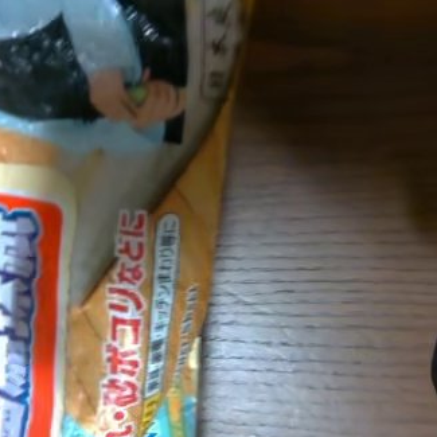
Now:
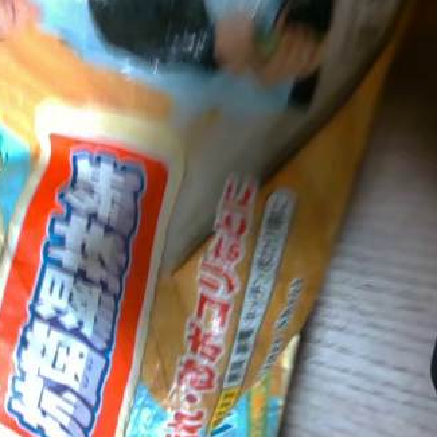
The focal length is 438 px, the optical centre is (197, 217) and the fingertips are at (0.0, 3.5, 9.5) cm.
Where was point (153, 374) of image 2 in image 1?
[78, 404]
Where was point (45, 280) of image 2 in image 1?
out of view
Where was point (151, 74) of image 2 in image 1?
[31, 125]
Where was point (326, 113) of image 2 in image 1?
[195, 144]
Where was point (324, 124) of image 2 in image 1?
[195, 154]
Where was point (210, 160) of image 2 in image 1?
[101, 197]
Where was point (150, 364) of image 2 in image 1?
[73, 395]
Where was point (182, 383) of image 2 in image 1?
[108, 404]
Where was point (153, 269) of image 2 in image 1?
[62, 305]
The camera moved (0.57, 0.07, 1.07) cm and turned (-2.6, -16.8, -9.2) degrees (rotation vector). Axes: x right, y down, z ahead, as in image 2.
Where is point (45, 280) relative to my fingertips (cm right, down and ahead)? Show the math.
Match in image 1: out of view, so can't triangulate
Estimated depth ~ 9.6 cm
Right of the camera = (x - centre x) * depth / focal length = (45 - 197) * 9.6 / 438 = -3.3 cm
Down from the camera = (y - centre y) * depth / focal length = (280 - 217) * 9.6 / 438 = 1.4 cm
From the fingertips = (right, down, depth) - fingertips = (-3.3, 1.4, 9.6) - (0.0, 3.5, 9.5) = (-3.3, -2.1, 0.1) cm
Between the fingers? no
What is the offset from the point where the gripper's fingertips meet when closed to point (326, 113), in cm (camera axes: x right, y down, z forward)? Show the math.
Match in image 1: (195, 144)
Lens distortion: small, but the point shifts too little to triangulate reliably
Estimated depth ~ 8.3 cm
Right of the camera = (x - centre x) * depth / focal length = (326 - 197) * 8.3 / 438 = 2.4 cm
Down from the camera = (y - centre y) * depth / focal length = (113 - 217) * 8.3 / 438 = -2.0 cm
From the fingertips = (right, down, depth) - fingertips = (2.4, -2.0, 8.3) - (0.0, 3.5, 9.5) = (2.4, -5.5, -1.2) cm
Between the fingers? no
